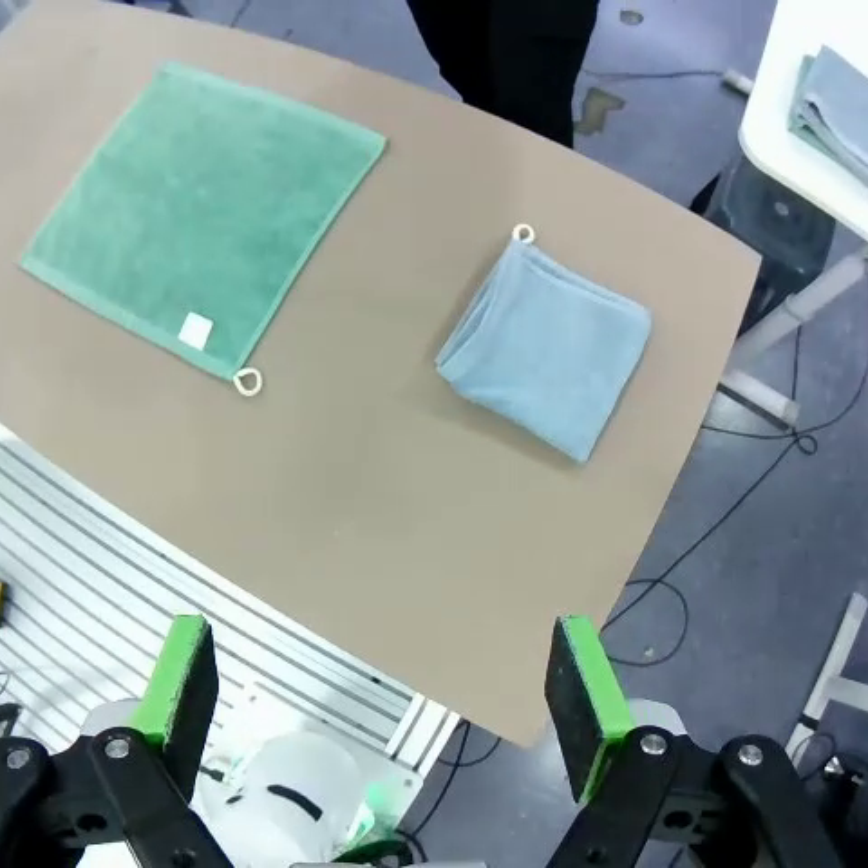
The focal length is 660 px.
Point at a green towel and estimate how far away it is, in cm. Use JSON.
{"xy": [192, 217], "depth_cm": 70.5}
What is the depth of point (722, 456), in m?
1.48
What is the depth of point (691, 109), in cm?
164.5
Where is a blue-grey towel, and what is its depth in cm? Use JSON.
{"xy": [547, 348], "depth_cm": 61.6}
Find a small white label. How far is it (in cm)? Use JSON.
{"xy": [196, 326], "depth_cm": 68.2}
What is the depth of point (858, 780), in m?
1.22
